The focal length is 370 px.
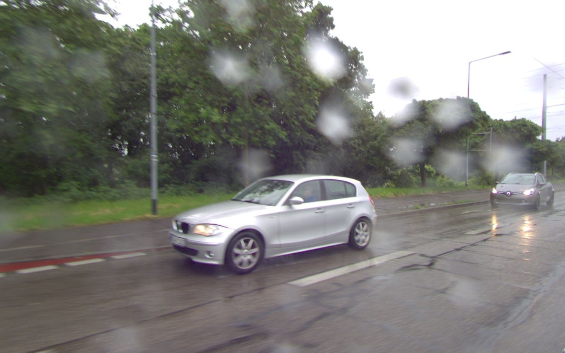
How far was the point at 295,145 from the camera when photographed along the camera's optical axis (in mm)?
22017

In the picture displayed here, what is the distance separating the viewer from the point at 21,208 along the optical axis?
10.2 m

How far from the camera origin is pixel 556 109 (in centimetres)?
3954

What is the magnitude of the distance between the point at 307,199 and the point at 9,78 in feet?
27.0

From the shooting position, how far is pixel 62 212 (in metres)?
10.0

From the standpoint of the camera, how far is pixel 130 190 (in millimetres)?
13702

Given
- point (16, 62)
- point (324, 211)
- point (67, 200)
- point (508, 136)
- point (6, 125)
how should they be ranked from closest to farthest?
point (324, 211)
point (16, 62)
point (67, 200)
point (6, 125)
point (508, 136)

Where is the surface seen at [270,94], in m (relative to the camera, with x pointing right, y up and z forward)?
(-0.59, 4.00, 18.58)

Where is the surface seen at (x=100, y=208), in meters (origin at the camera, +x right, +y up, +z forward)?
(-5.34, -0.91, 10.84)

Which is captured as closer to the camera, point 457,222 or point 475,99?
point 457,222

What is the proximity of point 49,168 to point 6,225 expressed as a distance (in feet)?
22.5

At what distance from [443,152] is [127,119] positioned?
18599mm

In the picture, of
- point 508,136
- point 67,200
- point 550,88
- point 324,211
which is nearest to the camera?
point 324,211

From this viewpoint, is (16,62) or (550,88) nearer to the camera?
(16,62)

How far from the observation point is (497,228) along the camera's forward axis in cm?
951

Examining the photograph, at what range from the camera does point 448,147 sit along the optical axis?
22.9m

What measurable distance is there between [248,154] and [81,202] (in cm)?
952

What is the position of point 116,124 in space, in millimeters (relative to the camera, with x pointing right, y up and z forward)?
(-8981, 2714, 19880)

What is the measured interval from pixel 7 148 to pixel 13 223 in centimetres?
804

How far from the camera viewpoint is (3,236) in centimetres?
766

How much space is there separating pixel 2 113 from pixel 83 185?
1028 centimetres

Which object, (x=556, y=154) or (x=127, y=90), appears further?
(x=556, y=154)

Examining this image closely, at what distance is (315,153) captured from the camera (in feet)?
64.7
